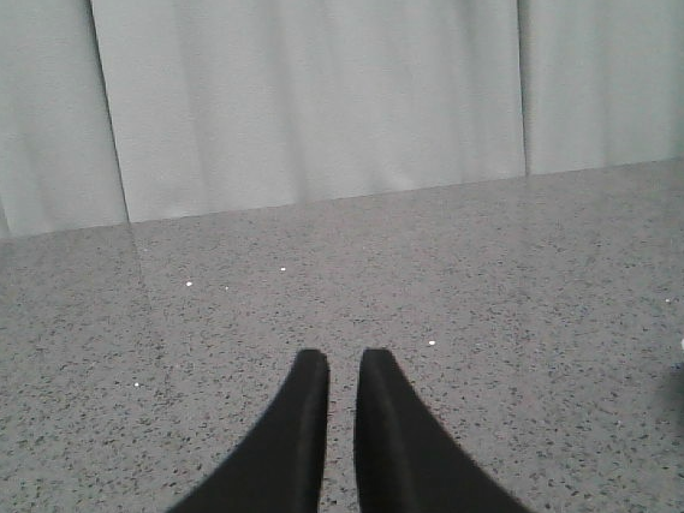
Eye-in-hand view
what is the distance from camera to point (43, 324) minus the distance to point (679, 437)
(Unit: inches) Return JSON.
=> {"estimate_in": 6.4}
what is the distance from camera to point (565, 124) minus the distance to point (581, 394)
(Unit: inches) Return JSON.
=> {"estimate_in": 14.3}
what is the distance from camera to point (649, 81) minus the distance to point (141, 318)
(Unit: inches) Return JSON.
=> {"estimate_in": 9.6}
Estimate depth: point (492, 120). (Unit: inches) Return JSON.
=> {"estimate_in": 25.2}
Estimate how far point (649, 81) lies from point (679, 437) in the physical scene. (Unit: inches) Return JSON.
=> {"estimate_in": 20.6}
Judging from the image, how far is point (581, 394) from point (43, 324), in inches? Return JSON.
=> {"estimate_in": 13.6}
How far are point (141, 318) and point (565, 124) from each other, in inches? Return JSON.
=> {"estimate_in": 19.3}
